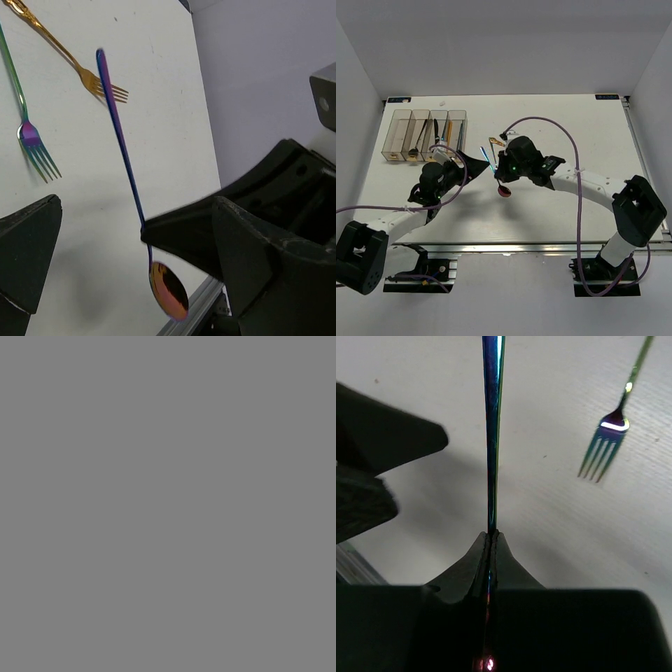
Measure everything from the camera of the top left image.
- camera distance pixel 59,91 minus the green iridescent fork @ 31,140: 4 cm.
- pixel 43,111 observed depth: 27 cm.
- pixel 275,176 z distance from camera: 19 cm.
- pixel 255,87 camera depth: 77 cm.
